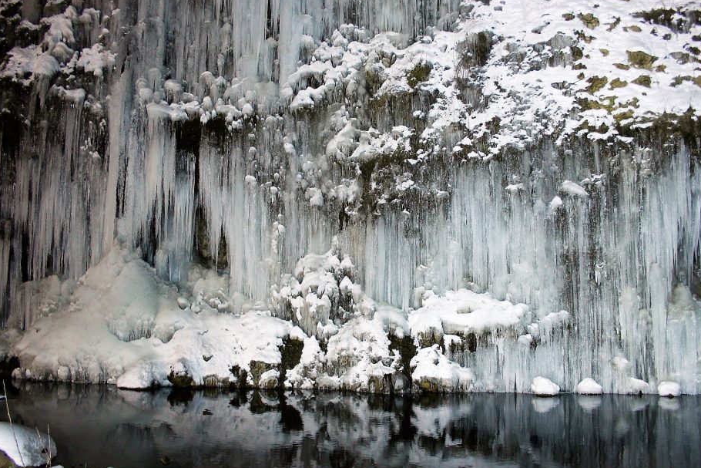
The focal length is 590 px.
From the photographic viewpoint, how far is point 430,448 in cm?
912

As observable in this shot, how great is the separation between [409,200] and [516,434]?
6.93 meters

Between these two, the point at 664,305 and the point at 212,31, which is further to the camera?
the point at 212,31

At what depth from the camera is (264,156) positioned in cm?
1624

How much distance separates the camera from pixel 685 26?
14829 mm

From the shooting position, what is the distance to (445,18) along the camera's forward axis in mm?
15994

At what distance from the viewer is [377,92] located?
16.0m

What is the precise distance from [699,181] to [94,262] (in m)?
15.6

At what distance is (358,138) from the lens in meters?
16.0

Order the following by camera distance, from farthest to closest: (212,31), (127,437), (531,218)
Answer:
(212,31), (531,218), (127,437)

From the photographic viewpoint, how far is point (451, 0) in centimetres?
1602

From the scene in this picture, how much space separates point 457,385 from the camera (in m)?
13.9

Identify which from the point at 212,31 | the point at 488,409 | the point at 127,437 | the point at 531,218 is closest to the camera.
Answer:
the point at 127,437

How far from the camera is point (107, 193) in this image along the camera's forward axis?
1641 cm

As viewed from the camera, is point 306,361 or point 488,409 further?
point 306,361

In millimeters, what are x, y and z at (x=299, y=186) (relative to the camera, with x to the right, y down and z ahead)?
(-1373, -1259, 15839)

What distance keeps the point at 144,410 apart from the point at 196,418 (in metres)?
1.46

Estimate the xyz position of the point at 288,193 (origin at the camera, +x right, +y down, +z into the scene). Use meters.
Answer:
(-1.66, -1.07, 15.83)

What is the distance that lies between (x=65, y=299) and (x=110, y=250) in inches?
76.6

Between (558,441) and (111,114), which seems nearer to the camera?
(558,441)

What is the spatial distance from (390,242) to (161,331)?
633cm

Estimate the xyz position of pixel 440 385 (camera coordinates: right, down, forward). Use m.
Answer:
(2.12, 3.58, 13.93)

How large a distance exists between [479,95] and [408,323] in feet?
20.4
